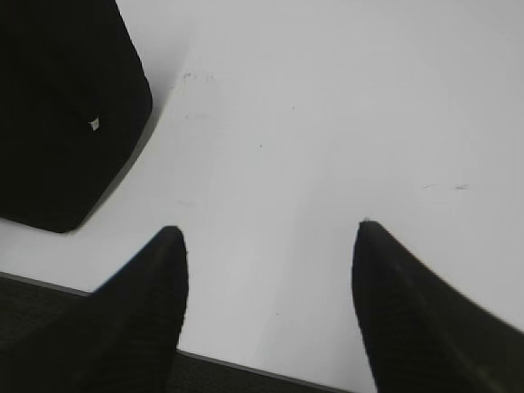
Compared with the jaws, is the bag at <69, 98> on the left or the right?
Left.
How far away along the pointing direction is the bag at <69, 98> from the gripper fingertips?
222 mm.
